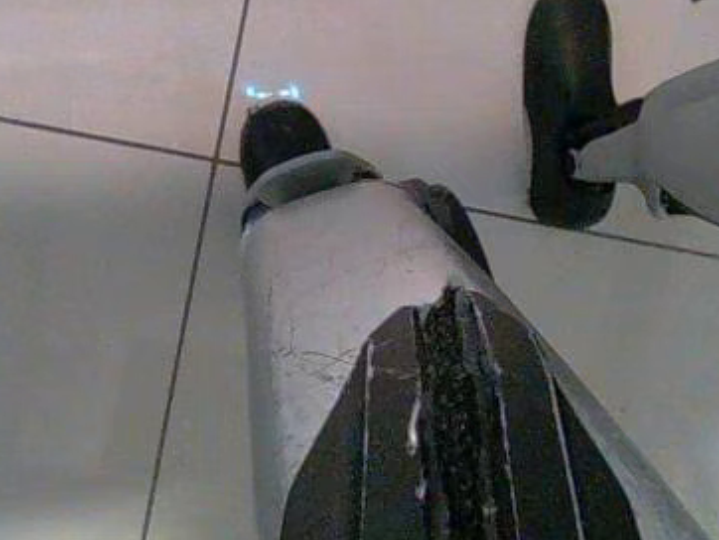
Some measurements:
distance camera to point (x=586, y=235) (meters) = 0.69
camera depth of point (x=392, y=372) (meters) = 0.09
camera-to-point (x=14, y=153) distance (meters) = 0.58
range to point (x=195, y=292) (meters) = 0.63
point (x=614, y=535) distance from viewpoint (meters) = 0.08
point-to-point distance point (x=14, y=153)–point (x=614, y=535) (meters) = 0.58
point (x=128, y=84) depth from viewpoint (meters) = 0.58
